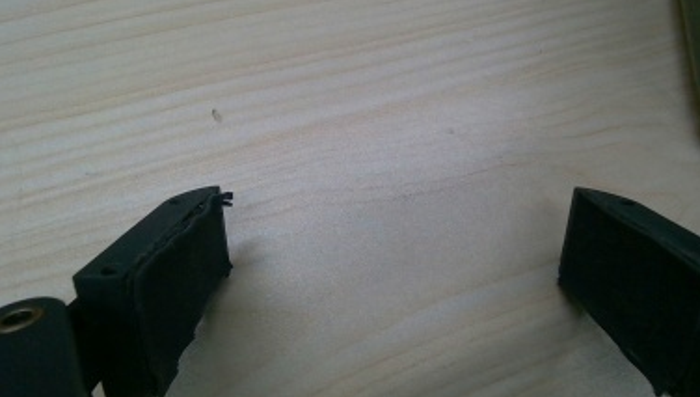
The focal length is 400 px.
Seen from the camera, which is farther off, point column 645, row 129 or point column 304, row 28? point column 304, row 28
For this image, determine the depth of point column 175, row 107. 5.0 inches
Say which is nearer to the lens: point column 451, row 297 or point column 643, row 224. point column 643, row 224
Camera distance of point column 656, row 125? 4.7 inches
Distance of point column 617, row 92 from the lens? 4.9 inches
